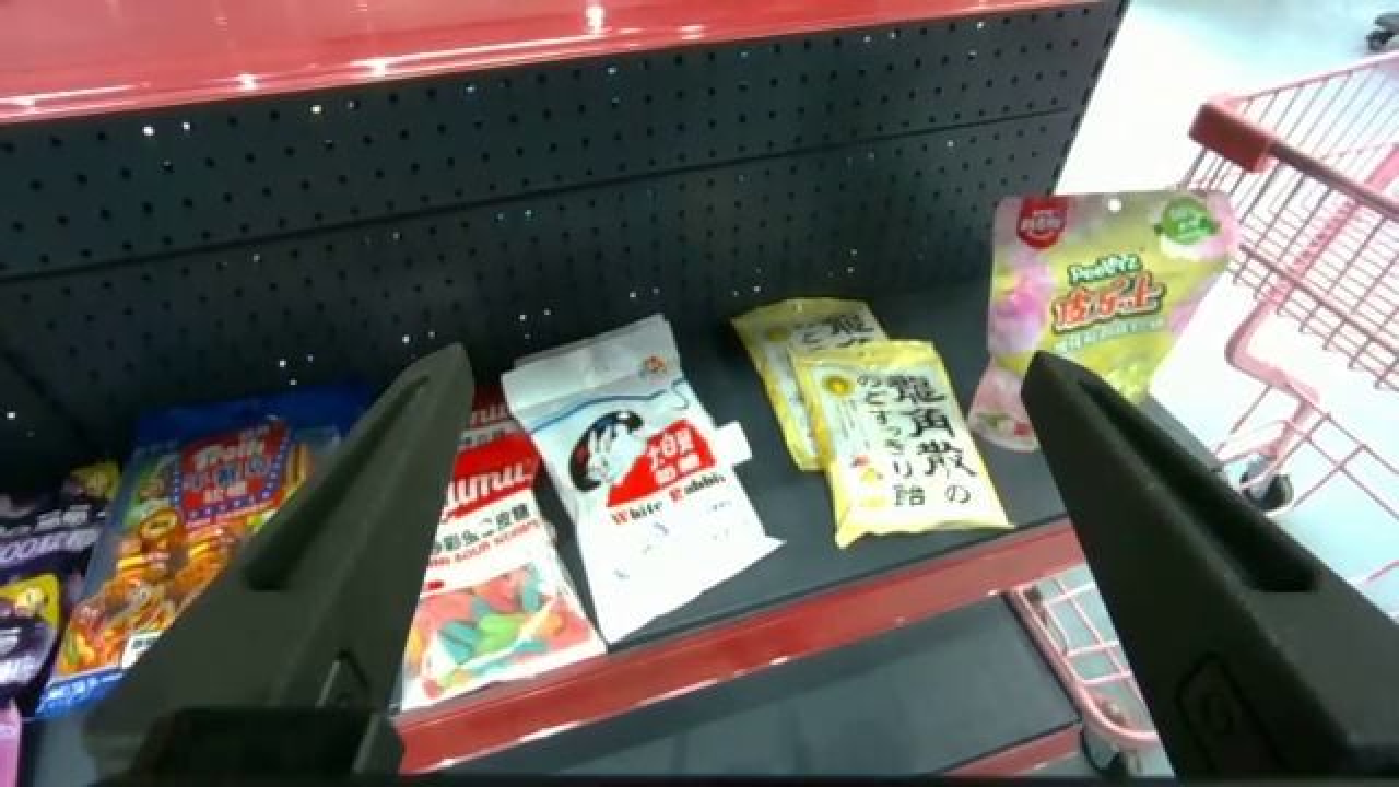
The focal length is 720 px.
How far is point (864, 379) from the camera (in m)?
0.606
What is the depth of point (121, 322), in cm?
51.6
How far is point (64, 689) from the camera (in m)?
0.425
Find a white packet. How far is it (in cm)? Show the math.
Pixel: (604, 405)
Endpoints: (572, 350), (695, 596)
Size in the image = √((695 - 572)² + (596 - 350)²) = 275 px
Physical size ≈ 21.5 cm
Depth = focal length · physical size / size in the image = 720 · 21.5 / 275 = 56.3 cm
